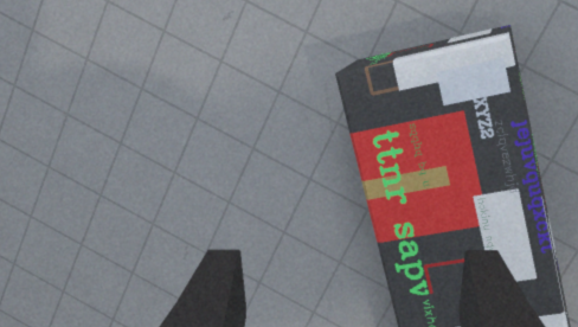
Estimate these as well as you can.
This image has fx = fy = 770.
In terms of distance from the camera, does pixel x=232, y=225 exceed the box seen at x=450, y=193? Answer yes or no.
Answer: yes
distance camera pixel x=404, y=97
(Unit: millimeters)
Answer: 162mm
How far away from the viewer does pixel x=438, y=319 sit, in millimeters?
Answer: 173mm
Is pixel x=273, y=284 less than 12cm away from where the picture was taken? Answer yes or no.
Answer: no
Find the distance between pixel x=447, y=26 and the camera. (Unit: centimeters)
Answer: 18.0cm
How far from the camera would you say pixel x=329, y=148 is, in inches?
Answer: 7.7in
